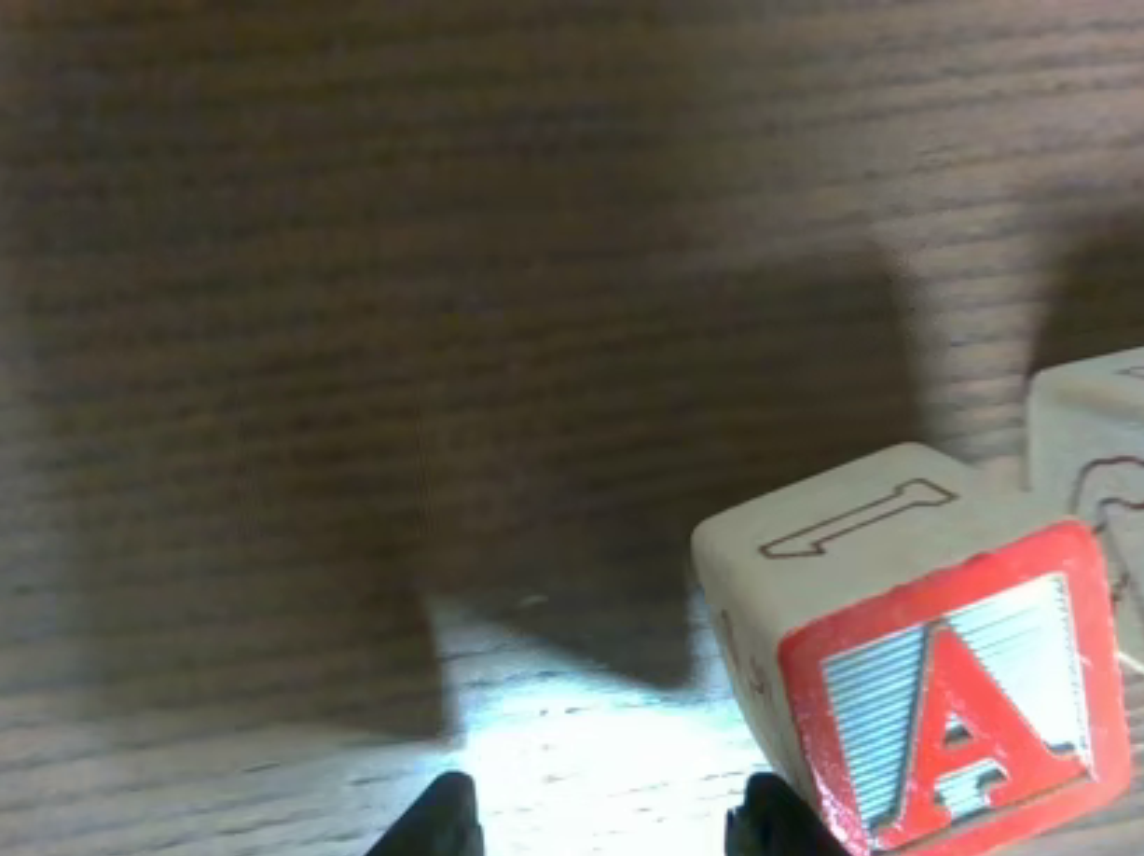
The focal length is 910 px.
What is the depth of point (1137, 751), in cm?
12.3
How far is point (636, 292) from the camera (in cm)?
9.5
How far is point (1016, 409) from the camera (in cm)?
10.6
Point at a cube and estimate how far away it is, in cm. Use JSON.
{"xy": [907, 591], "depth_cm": 7.6}
